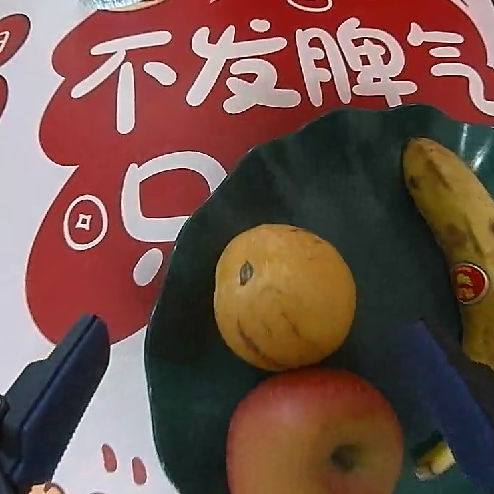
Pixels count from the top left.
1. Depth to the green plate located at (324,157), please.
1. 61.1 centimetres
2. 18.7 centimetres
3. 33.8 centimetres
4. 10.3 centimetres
2
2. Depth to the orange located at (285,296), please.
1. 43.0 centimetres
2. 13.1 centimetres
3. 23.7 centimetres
2
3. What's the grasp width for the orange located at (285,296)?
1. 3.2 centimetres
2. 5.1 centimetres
2
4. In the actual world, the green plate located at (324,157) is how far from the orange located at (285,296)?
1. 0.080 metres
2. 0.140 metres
1
